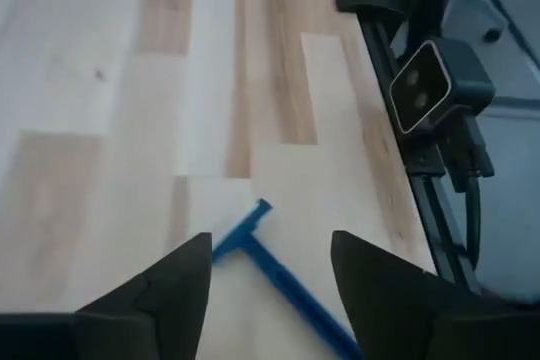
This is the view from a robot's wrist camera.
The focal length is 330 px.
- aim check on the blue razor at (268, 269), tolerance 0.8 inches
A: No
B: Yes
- A
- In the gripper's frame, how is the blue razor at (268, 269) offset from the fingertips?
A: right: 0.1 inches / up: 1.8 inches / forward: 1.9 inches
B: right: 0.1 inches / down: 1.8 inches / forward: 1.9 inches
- B
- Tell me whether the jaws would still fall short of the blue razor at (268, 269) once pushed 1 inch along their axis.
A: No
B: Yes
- B
